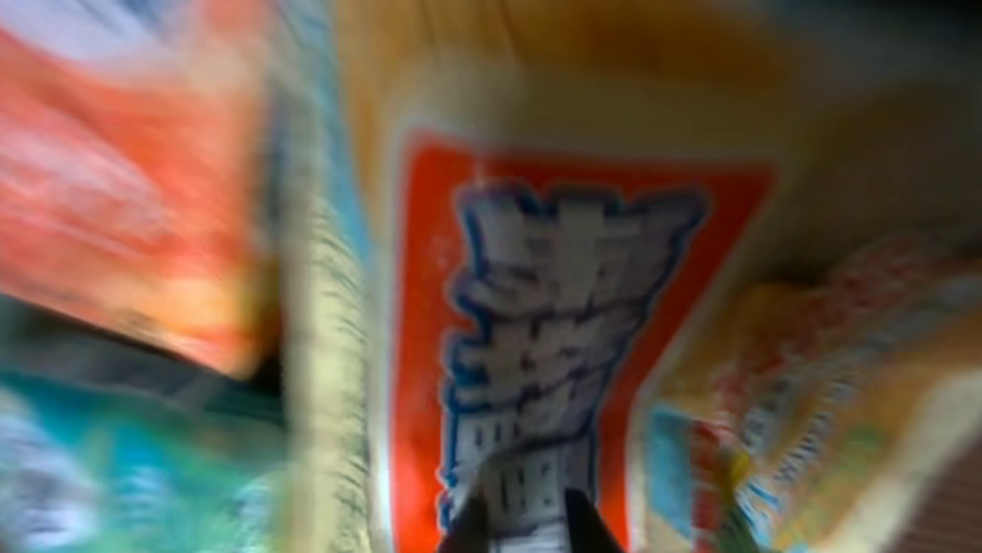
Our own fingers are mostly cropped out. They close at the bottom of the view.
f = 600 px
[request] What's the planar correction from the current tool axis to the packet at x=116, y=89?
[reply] It's 57 millimeters left and 67 millimeters up in the gripper's frame.
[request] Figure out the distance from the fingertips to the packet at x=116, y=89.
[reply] Estimated at 90 millimeters.
